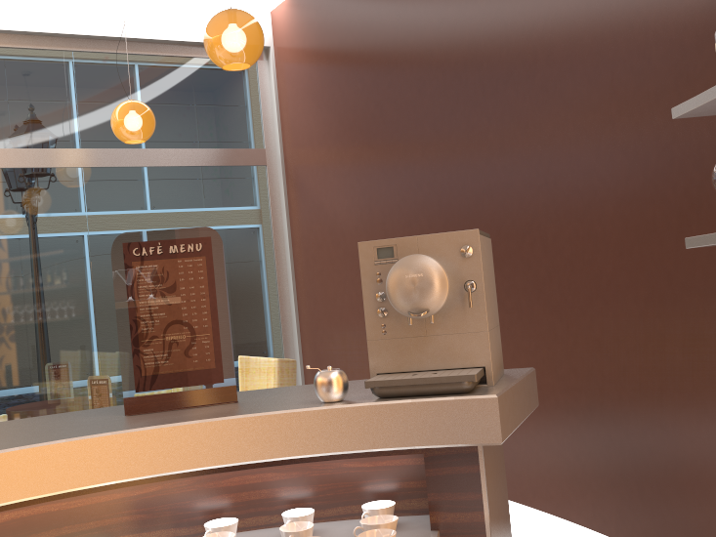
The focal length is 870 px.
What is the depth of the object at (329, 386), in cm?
185.3
